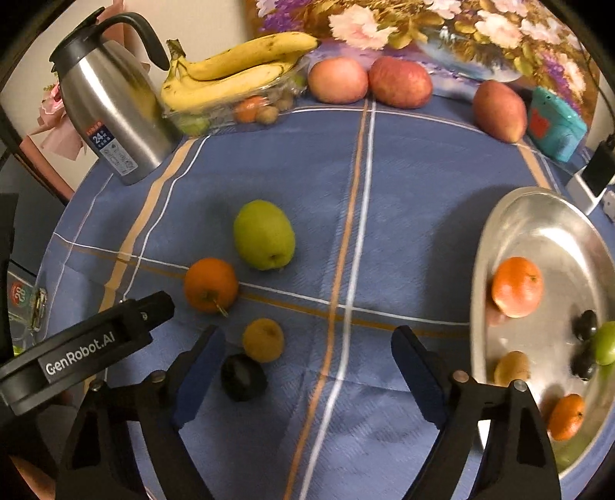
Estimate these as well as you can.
**Question:** What's the z-distance of the blue checked tablecloth at (384,192) from the camera?
**Answer:** 0.170 metres

**Question:** Which sits further from the lens, the dark round fruit at (243,379) or the green apple at (264,235)?
**Answer:** the green apple

**Question:** Which has the lower depth value, the point at (178,275) or the small yellow fruit at (263,340)?
**Answer:** the small yellow fruit at (263,340)

**Question:** If I'm looking through this camera, how far away is the point at (240,462)?
**Answer:** 0.107 metres

**Question:** Depth reading at the point at (150,160)?
**Answer:** 0.246 metres

**Question:** Do you think the point at (376,440) or the point at (247,311) is closer to the camera?
**Answer:** the point at (376,440)

**Question:** How far is the dark round fruit at (243,379) from the point at (343,431)?
**Answer:** 0.064 metres

**Question:** How far into the scene is the point at (343,431), counting from the camera?
**Answer:** 0.109 metres

